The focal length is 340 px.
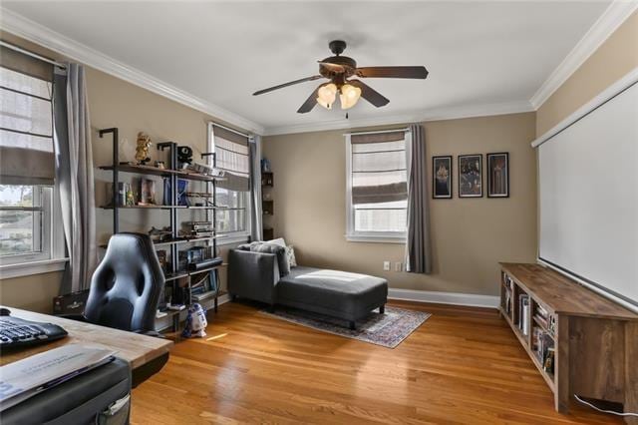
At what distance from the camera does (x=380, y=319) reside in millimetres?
3791

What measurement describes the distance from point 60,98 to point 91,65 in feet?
1.45

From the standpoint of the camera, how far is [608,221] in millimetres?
2344

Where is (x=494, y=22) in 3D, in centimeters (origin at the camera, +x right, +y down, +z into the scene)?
(122, -131, 236)

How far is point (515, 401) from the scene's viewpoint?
7.31 ft

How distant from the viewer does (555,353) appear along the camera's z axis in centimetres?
217

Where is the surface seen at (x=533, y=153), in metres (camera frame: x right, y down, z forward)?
(2.55, -0.71, 4.06)

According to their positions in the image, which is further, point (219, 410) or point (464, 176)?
point (464, 176)

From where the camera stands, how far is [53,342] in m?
1.19

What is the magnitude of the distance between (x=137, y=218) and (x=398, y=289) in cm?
330

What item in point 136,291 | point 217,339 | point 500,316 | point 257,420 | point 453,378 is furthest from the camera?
point 500,316

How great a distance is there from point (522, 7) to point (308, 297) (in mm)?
3104

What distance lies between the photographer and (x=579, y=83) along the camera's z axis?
284cm

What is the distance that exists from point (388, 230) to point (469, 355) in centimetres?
209

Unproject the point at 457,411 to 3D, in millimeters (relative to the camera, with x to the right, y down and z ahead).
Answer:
(862, 1241, 2131)

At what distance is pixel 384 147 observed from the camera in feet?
15.5

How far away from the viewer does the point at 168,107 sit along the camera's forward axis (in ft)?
12.0

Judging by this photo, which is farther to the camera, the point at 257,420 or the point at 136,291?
the point at 257,420

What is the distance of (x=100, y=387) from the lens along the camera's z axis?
2.89 feet

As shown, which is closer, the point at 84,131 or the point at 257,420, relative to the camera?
the point at 257,420

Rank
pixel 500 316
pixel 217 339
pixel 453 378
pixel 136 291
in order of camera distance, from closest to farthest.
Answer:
pixel 136 291
pixel 453 378
pixel 217 339
pixel 500 316

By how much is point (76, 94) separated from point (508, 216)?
457 centimetres

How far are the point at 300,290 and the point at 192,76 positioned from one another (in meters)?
2.48
